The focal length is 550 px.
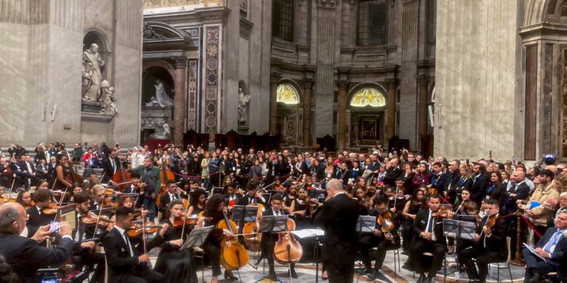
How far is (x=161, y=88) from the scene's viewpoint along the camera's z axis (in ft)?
101

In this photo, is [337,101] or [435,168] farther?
[337,101]

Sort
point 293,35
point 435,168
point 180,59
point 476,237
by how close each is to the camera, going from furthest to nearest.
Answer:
point 293,35
point 180,59
point 435,168
point 476,237

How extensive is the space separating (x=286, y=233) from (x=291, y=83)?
28.6 meters

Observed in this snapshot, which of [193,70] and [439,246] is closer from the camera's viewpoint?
[439,246]

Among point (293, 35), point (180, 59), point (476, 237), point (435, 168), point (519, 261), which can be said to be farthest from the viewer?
point (293, 35)

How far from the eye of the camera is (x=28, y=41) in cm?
1753

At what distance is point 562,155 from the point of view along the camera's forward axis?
15.8 m

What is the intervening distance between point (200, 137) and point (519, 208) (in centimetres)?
2083

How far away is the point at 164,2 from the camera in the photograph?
30.4m

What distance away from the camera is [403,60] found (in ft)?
115

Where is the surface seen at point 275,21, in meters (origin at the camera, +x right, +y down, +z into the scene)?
(-0.50, -7.93, 36.47)

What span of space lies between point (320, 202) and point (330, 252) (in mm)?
4912

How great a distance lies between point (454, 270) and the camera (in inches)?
383

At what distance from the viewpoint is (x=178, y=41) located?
28828mm

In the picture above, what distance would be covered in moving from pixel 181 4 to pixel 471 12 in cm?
1707

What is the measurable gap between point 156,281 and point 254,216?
8.94 feet

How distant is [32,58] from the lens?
1753cm

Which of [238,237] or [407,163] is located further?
[407,163]

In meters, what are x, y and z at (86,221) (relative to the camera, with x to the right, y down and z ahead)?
(-2.87, 1.17, 8.05)

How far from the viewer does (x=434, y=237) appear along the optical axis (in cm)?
883

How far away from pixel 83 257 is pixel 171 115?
23354mm

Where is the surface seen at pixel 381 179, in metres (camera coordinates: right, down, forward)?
(2.60, 1.01, 14.72)
